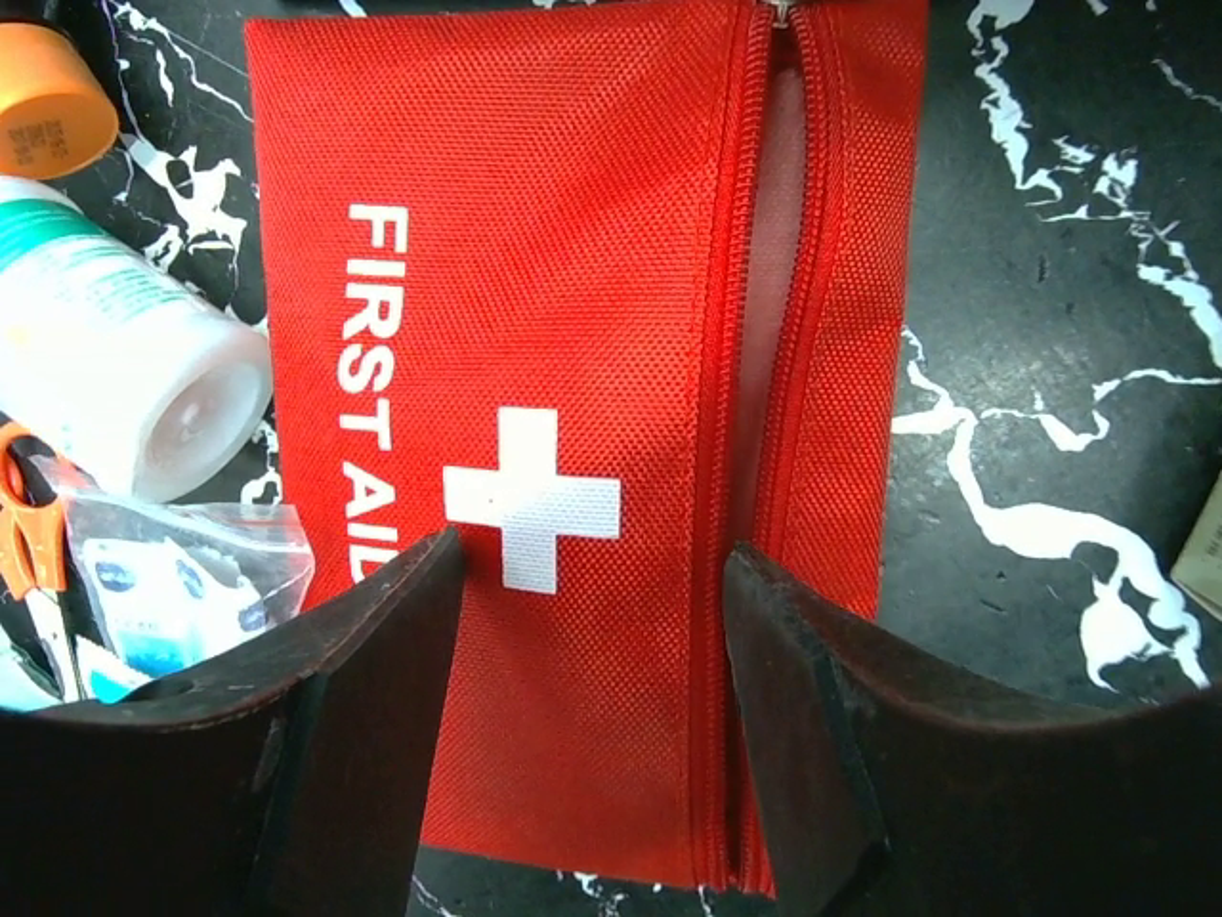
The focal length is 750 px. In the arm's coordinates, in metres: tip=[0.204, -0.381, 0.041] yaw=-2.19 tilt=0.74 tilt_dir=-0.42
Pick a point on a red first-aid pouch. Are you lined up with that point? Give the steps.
Red first-aid pouch: pixel (583, 247)
Going straight down, the gripper lands at: (588, 558)
Offset right in the picture ≈ 0.001 m
Offset up in the picture ≈ 0.059 m
Picture right, in the arm's axes = (cos(yaw), sin(yaw)) = (cos(-2.19), sin(-2.19)) = (-0.580, -0.814)
Picture up, in the arm's axes = (-sin(yaw), cos(yaw)) = (0.814, -0.580)
Move = offset right * picture right + offset up * picture up = 0.001 * (-0.580, -0.814) + 0.059 * (0.814, -0.580) = (0.047, -0.035) m
Target = tip + move = (0.204, -0.381) + (0.047, -0.035) = (0.251, -0.416) m
Length of the move = sqrt(0.047^2 + (-0.035)^2) = 0.059 m
Lined up (within 0.02 m)? 0.059 >= 0.02, so no
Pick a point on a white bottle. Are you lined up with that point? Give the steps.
White bottle: pixel (138, 381)
Going straight down, the gripper lands at: (588, 558)
Offset right in the picture ≈ -0.085 m
Offset up in the picture ≈ 0.035 m
Picture right, in the arm's axes = (cos(yaw), sin(yaw)) = (cos(-2.19), sin(-2.19)) = (-0.580, -0.814)
Picture up, in the arm's axes = (-sin(yaw), cos(yaw)) = (0.814, -0.580)
Move = offset right * picture right + offset up * picture up = -0.085 * (-0.580, -0.814) + 0.035 * (0.814, -0.580) = (0.078, 0.049) m
Target = tip + move = (0.204, -0.381) + (0.078, 0.049) = (0.282, -0.332) m
Length of the move = sqrt(0.078^2 + 0.049^2) = 0.092 m
Lined up (within 0.02 m)? 0.092 >= 0.02, so no
